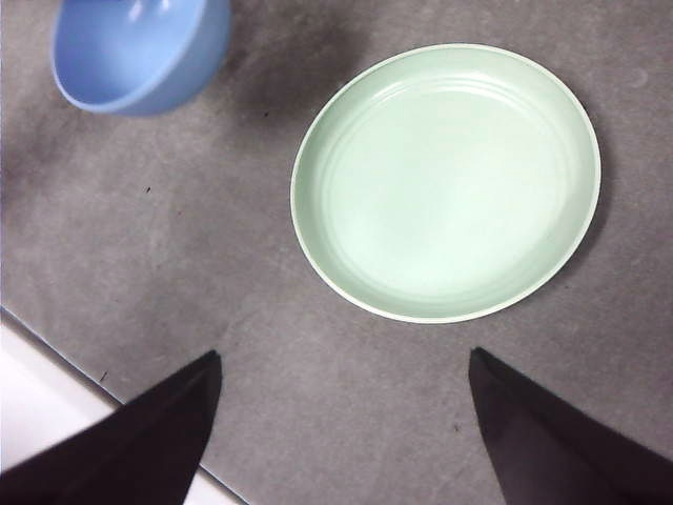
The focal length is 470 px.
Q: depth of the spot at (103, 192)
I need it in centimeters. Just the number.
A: 42.8
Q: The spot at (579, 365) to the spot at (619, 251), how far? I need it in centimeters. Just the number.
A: 7.4
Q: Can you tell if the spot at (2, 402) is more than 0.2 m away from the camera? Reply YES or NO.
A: YES
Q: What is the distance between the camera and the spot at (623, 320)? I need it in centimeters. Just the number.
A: 27.9
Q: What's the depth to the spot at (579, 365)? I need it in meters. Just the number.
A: 0.278
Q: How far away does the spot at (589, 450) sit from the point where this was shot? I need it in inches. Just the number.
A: 3.0
